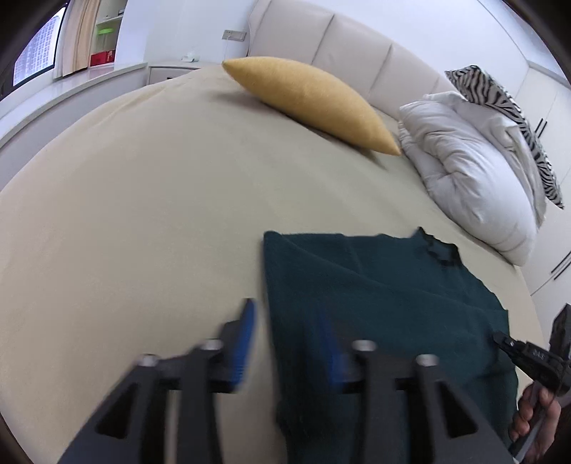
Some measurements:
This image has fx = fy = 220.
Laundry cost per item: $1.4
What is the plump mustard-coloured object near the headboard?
It is a pillow.
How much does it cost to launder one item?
$1.4 per item
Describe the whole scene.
A bed with a beige sheet fills most of the view, and a dark garment lies across it. A yellow pillow and a bunched-up white bedcover are near the far side. Blurry dark gripper fingers show at the bottom, and another dark gripper or tool is at the right edge.
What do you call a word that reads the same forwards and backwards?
It is called a palindrome.
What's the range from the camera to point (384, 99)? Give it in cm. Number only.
113
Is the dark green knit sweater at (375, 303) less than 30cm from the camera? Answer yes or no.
yes
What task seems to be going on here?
A dark garment appears to be getting spread out or folded on a bed.
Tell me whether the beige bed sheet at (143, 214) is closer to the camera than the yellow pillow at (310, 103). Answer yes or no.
yes
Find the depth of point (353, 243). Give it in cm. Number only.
21
